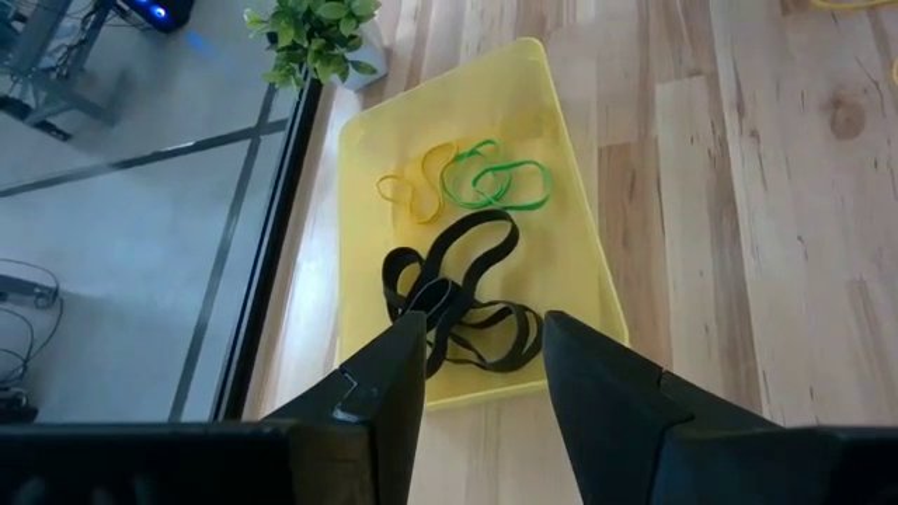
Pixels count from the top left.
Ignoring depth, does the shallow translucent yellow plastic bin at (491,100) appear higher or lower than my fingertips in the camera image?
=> higher
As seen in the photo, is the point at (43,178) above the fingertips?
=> yes
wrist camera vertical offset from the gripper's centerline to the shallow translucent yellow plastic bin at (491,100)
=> 1.9 in up
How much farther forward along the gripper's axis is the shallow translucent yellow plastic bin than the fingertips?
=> 12.5 in
